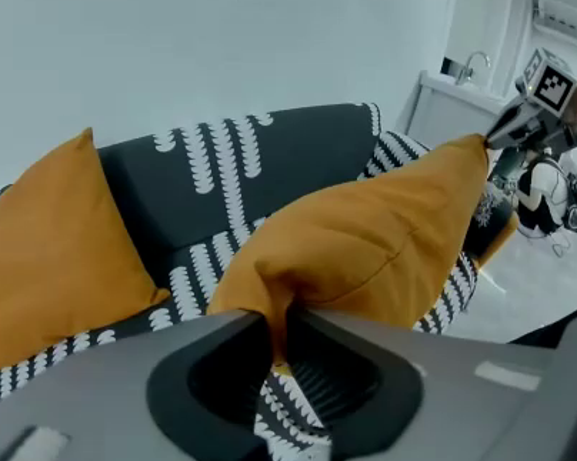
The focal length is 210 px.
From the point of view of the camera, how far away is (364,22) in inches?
19.89

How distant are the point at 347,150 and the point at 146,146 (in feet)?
2.037

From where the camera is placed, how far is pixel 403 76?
760 mm

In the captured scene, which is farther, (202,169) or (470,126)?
(470,126)

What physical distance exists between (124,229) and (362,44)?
87.9cm

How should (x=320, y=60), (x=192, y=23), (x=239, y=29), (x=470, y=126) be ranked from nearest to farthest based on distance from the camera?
(x=192, y=23) < (x=239, y=29) < (x=320, y=60) < (x=470, y=126)

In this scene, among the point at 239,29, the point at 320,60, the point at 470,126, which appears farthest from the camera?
the point at 470,126

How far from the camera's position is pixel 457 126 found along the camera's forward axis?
2.694 feet

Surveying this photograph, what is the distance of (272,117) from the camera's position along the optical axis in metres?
0.542

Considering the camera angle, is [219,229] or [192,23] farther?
[219,229]

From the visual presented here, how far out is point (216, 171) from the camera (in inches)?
19.92

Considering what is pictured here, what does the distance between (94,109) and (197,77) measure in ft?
0.802

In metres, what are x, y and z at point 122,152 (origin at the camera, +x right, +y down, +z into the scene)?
(-0.369, -0.166, 0.386)

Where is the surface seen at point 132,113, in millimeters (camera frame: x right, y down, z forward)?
(-355, -256, 379)

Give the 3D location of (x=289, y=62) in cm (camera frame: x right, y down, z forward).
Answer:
(0.2, -46.9, 49.7)

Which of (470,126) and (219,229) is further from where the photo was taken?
(470,126)

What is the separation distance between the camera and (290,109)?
581 mm

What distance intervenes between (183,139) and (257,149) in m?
0.189

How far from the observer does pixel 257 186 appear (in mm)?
590

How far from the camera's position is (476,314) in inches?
32.25

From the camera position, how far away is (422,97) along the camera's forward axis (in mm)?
888

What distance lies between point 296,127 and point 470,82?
1479 mm

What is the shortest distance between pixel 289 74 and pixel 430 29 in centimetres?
83.7
